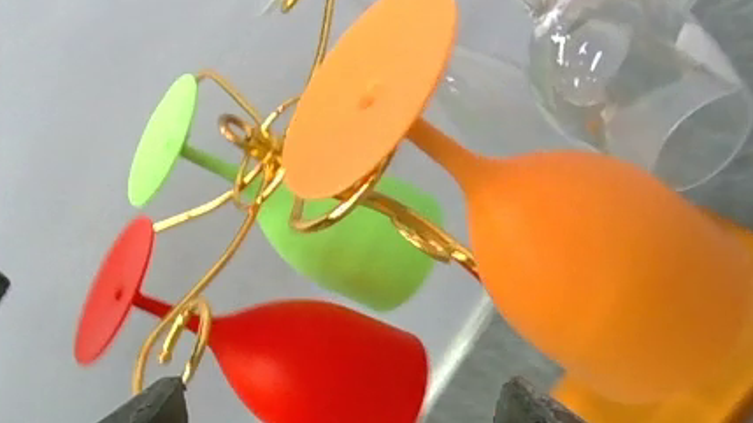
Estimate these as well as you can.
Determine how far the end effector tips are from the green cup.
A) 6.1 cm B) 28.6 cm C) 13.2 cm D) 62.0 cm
B) 28.6 cm
